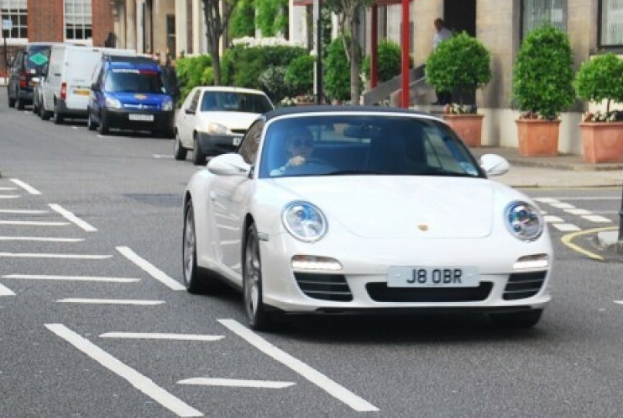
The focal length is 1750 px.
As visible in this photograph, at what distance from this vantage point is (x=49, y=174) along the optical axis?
24.9 m

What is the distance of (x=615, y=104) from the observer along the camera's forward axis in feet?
96.2

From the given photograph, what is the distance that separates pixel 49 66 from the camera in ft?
147

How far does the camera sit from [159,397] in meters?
8.47

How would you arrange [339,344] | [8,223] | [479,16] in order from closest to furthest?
[339,344] < [8,223] < [479,16]

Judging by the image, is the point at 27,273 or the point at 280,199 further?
the point at 27,273

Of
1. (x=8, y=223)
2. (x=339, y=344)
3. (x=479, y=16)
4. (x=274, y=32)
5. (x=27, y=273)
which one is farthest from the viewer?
(x=274, y=32)

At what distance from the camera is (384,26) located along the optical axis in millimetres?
42188

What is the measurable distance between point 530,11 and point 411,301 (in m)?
24.8

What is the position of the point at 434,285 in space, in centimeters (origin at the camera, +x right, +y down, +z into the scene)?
(70, 44, 994)

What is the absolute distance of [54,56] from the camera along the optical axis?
45075 mm

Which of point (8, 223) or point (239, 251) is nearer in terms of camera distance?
point (239, 251)

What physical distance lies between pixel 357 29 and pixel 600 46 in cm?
560

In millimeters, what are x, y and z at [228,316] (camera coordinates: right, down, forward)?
(-536, 697, 11341)

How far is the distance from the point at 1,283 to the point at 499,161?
3.96 m

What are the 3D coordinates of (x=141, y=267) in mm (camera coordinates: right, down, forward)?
(-1356, 470, 13996)

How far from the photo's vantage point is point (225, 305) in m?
11.9

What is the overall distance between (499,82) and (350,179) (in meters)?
24.1

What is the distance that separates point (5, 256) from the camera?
14686 millimetres

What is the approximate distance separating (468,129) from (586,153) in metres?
5.58

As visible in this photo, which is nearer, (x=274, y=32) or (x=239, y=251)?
(x=239, y=251)

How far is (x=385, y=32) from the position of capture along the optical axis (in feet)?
138

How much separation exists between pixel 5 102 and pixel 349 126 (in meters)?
47.3
